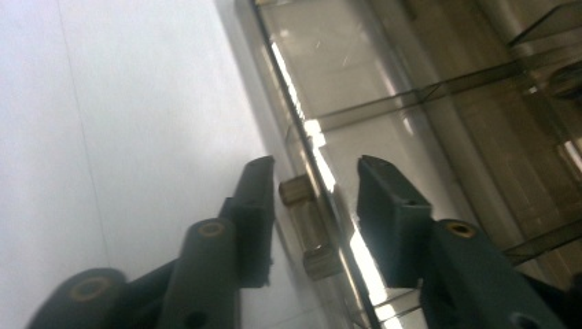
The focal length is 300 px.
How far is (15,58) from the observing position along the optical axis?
124 mm

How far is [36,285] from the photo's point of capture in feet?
0.335

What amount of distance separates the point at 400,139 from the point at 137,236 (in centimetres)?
11.5

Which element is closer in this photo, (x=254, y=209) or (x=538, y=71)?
(x=254, y=209)

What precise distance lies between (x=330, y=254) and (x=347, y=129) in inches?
2.56

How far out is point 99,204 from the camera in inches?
4.40

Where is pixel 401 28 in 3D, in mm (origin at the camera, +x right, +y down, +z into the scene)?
(57, -69, 151)

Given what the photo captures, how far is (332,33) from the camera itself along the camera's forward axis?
0.480 feet

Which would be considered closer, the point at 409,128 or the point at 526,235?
the point at 526,235

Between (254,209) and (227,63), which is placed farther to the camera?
(227,63)

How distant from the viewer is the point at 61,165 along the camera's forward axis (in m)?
0.114

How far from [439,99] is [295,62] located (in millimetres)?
67

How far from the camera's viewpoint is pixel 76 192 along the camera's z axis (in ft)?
0.367

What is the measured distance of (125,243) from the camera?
10.9 centimetres

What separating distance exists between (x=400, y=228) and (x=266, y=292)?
0.062 meters

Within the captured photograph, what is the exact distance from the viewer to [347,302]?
92 millimetres

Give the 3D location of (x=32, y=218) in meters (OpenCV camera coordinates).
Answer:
(-0.094, 0.020, 0.108)

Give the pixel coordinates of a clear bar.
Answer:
(302, 222)
